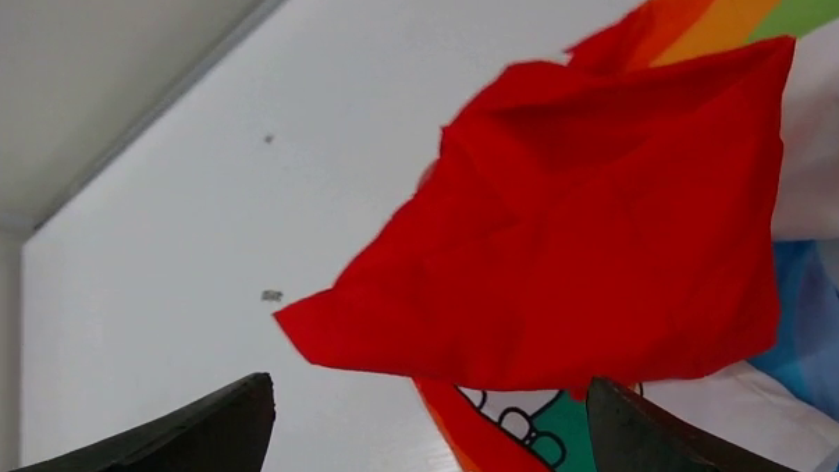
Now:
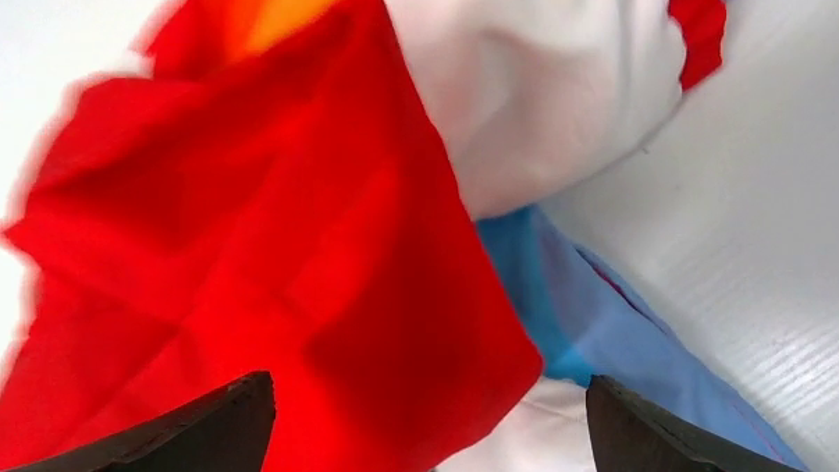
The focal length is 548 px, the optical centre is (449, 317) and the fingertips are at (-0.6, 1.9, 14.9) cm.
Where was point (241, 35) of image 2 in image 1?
[644, 57]
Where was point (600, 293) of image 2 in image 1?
out of view
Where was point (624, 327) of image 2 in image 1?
out of view
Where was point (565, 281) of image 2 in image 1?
[813, 310]
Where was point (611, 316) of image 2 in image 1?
out of view
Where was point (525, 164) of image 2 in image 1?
[824, 208]
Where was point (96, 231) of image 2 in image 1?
[506, 143]
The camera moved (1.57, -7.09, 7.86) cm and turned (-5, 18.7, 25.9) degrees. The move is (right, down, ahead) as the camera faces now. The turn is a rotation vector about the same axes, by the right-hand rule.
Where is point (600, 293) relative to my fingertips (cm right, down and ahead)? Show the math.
In image 1: out of view, so can't triangulate
Depth ~ 21.9 cm
Right of the camera = (x - centre x) * depth / focal length = (600 - 449) * 21.9 / 548 = 6.0 cm
Down from the camera = (y - centre y) * depth / focal length = (293 - 317) * 21.9 / 548 = -1.0 cm
From the fingertips = (right, down, depth) - fingertips = (6.0, -1.0, 21.9) - (-0.6, 1.9, 14.9) = (6.6, -2.9, 7.0) cm
Would the fingertips close on that exact spot? no
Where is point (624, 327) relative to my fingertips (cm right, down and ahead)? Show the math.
In image 1: out of view, so can't triangulate
Depth ~ 21.9 cm
Right of the camera = (x - centre x) * depth / focal length = (624 - 449) * 21.9 / 548 = 7.0 cm
Down from the camera = (y - centre y) * depth / focal length = (327 - 317) * 21.9 / 548 = 0.4 cm
From the fingertips = (right, down, depth) - fingertips = (7.0, 0.4, 21.9) - (-0.6, 1.9, 14.9) = (7.6, -1.5, 7.0) cm
Would the fingertips close on that exact spot? no
